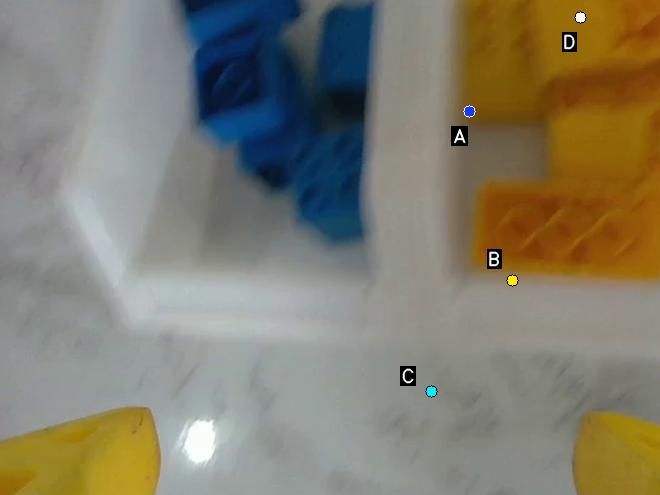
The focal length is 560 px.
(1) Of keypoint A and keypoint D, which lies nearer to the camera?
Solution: Keypoint D
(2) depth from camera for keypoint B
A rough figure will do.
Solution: 7 inches
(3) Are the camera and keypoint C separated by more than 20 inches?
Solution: No
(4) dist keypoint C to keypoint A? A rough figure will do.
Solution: 5 inches
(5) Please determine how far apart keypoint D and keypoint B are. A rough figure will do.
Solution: 4 inches
